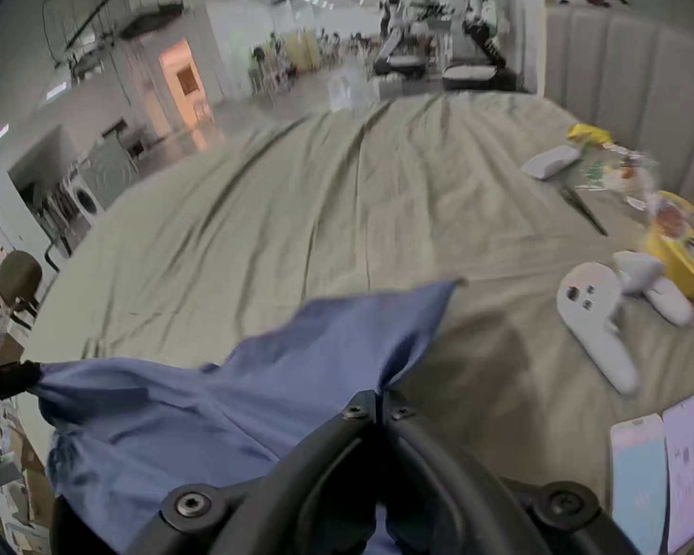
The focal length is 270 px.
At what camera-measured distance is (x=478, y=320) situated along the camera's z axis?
22.9cm

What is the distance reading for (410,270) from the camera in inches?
11.26

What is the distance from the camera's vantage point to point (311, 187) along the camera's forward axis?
451 mm

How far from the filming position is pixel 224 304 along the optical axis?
32.3 centimetres

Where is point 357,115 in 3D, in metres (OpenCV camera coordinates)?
(0.020, -0.464, 0.677)

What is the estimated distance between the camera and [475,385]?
193 millimetres

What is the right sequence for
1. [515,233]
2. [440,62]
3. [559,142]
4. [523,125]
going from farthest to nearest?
[440,62] > [523,125] > [559,142] > [515,233]

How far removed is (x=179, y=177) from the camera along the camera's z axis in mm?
773

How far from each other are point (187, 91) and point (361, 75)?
465.3cm

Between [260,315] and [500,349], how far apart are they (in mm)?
253

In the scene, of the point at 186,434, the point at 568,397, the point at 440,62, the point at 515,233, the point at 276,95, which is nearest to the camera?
the point at 568,397

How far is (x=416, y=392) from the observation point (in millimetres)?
204

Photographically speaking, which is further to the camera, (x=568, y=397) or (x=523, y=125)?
(x=523, y=125)

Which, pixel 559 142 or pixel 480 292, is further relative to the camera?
pixel 559 142

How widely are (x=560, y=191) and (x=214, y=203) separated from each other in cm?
64.1

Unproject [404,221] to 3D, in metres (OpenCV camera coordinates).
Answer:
(0.074, -0.073, 0.337)

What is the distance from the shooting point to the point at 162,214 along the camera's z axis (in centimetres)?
59.0

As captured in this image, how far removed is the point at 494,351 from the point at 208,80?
7743mm

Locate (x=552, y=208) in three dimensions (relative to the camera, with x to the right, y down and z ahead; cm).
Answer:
(28.3, -9.9, 29.0)

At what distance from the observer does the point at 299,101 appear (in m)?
3.49

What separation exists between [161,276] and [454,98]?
891mm

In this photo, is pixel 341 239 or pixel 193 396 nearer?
pixel 193 396

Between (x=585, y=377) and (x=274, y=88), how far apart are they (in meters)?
6.16
